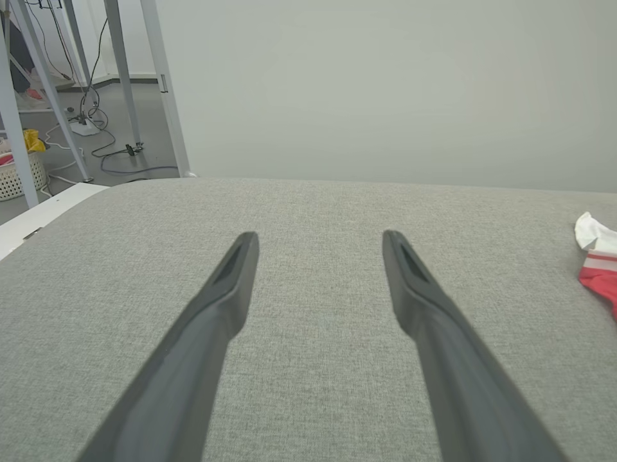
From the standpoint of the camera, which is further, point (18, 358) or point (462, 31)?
point (462, 31)

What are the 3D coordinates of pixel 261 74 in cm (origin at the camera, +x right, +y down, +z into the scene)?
(-8.8, -29.9, 58.3)

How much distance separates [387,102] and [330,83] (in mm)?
114

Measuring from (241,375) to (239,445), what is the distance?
0.04m

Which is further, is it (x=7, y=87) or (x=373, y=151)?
(x=7, y=87)

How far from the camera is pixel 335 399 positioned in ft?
0.63

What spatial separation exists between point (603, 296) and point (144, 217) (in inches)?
17.83

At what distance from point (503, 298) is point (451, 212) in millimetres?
133

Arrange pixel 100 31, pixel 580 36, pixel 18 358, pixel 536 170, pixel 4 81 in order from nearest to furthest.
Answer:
1. pixel 18 358
2. pixel 580 36
3. pixel 536 170
4. pixel 4 81
5. pixel 100 31

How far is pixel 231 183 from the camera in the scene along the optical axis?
442 millimetres

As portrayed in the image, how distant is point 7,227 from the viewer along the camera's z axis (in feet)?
2.21

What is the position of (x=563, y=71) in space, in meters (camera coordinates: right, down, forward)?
(0.442, -0.276, 0.517)

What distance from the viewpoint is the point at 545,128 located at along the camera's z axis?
57.4cm

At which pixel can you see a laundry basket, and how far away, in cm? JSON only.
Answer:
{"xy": [0, 169], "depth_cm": 105.8}

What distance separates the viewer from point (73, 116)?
6.255 feet

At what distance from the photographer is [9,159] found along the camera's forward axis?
1.10 m

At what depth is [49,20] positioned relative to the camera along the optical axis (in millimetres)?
2087

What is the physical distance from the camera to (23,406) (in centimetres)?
18.8
